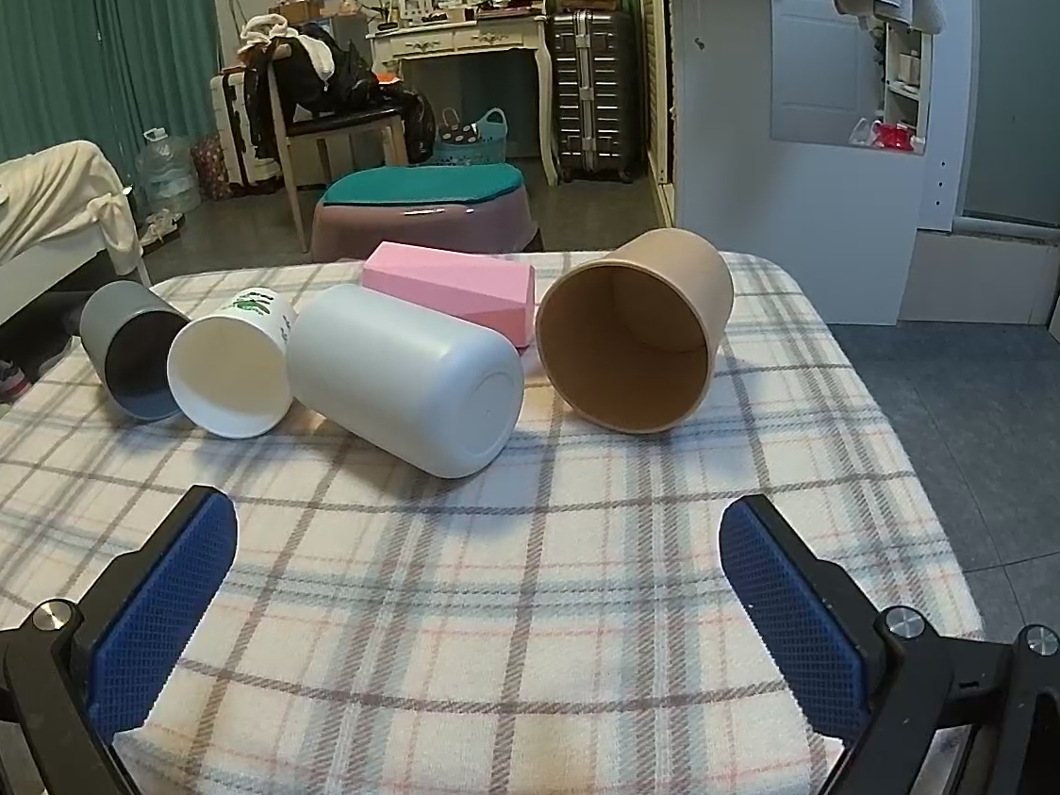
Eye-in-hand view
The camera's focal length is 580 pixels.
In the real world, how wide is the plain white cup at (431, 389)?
~64 mm
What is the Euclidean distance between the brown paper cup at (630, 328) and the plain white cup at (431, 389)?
~142 mm
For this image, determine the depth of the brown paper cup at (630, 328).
~321 mm
